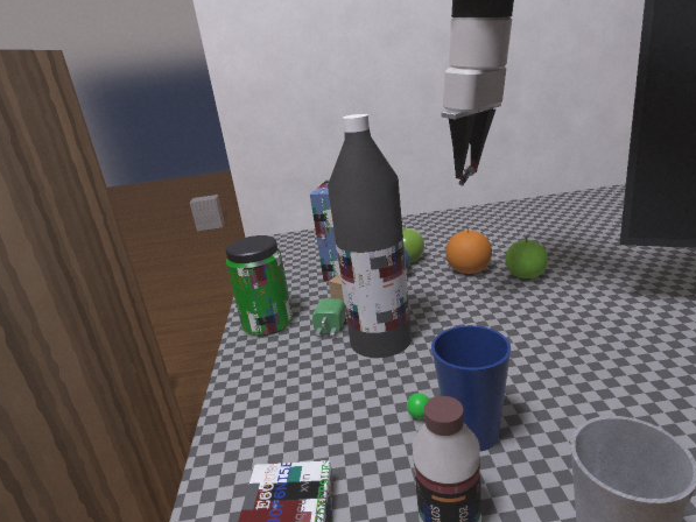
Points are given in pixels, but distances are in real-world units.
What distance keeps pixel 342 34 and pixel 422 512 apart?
35.75 inches

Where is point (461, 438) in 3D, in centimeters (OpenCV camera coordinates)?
(8.7, 13.6, 37.3)

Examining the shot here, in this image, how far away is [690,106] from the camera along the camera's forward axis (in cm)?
55.8

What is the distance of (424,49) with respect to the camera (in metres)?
1.030

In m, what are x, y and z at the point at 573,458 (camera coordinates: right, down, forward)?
(0.157, 0.138, 0.339)

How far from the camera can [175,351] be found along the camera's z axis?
75.10 inches

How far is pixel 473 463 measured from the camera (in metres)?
0.375

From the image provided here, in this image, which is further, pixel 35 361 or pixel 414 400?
pixel 35 361

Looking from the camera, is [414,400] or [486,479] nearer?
[486,479]

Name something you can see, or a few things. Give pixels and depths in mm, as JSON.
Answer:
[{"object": "bottle", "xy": [370, 244], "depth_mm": 589}, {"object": "ball", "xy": [416, 406], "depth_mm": 528}, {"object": "jar", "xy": [259, 284], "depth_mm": 705}]

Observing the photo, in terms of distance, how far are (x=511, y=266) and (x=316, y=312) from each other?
1.078 feet

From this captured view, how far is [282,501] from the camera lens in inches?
17.04

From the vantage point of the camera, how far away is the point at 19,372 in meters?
0.728

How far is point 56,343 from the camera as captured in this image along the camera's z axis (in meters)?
0.831

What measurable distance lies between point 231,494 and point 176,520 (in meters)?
0.052

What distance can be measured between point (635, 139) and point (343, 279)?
0.403 meters

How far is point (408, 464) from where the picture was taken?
48.6 cm

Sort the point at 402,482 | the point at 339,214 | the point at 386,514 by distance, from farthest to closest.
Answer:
the point at 339,214, the point at 402,482, the point at 386,514
